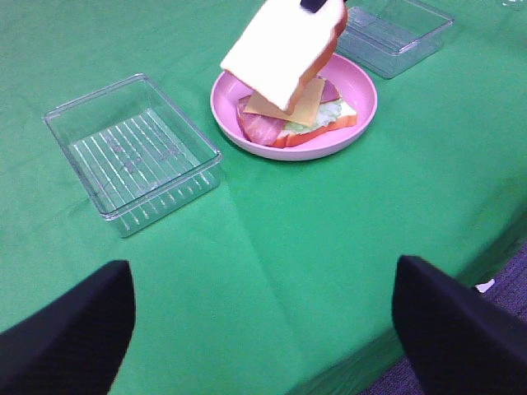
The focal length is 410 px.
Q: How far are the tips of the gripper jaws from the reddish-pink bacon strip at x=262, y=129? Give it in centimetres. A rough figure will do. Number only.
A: 38
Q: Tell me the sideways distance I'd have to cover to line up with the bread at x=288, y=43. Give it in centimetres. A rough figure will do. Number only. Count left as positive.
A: -3
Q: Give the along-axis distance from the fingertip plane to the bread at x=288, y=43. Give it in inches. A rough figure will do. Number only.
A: 14
